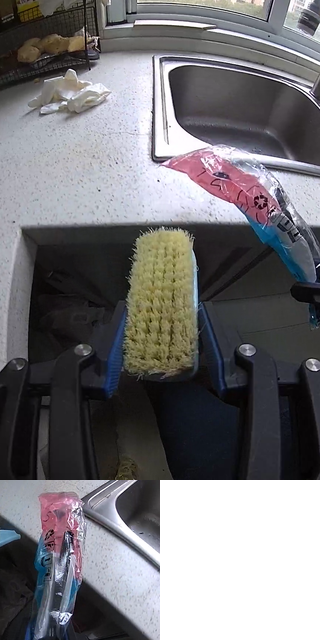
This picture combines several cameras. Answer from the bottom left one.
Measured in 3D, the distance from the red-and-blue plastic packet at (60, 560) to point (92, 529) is 5.9 inches.
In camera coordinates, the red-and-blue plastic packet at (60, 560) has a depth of 4.2 inches.
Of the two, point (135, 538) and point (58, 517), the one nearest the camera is point (58, 517).
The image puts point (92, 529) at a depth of 9.6 inches.
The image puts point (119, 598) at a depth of 7.5 inches.
